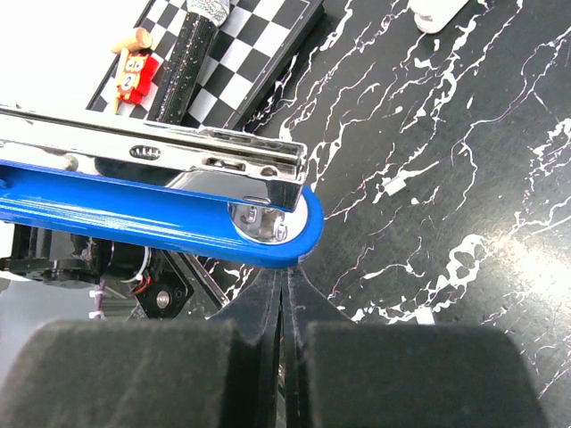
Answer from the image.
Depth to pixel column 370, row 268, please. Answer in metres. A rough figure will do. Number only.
0.31
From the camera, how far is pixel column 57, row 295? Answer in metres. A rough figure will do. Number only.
0.54
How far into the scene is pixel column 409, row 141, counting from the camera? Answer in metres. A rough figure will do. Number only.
0.32
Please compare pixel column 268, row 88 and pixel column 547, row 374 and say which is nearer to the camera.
pixel column 547, row 374
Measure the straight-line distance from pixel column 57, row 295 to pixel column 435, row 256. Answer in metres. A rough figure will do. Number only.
0.55
